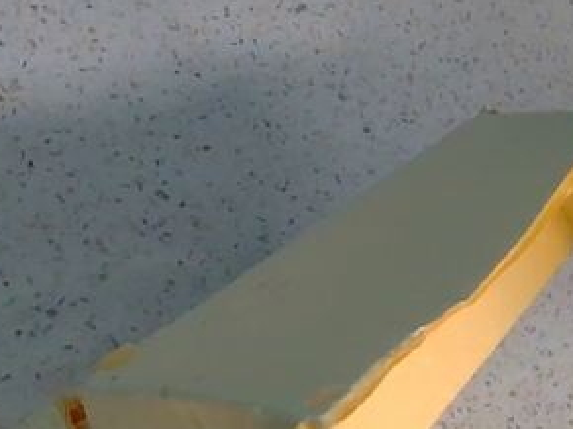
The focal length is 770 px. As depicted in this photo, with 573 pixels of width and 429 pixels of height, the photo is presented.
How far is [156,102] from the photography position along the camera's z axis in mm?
279

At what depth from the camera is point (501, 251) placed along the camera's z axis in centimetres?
12.3

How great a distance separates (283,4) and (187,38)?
54 millimetres

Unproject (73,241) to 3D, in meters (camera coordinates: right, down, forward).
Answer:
(-0.068, 0.009, 0.241)

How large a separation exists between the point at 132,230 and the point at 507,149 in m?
0.130

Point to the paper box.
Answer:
(391, 265)

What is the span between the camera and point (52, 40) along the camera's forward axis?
0.269m

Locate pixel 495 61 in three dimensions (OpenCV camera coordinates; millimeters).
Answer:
(104, -76, 392)

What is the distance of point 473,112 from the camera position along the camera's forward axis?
0.367 meters

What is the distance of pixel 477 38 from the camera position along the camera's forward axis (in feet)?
1.288

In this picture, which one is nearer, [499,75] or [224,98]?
[224,98]

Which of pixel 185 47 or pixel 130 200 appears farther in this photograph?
pixel 185 47

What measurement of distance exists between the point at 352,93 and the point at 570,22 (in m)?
0.179

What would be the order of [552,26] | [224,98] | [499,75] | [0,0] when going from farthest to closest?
[552,26], [499,75], [224,98], [0,0]

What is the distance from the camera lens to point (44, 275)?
0.759ft

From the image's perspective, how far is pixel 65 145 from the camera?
25.4 cm

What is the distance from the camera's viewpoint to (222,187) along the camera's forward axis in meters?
0.278

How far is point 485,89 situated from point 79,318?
23.6 cm
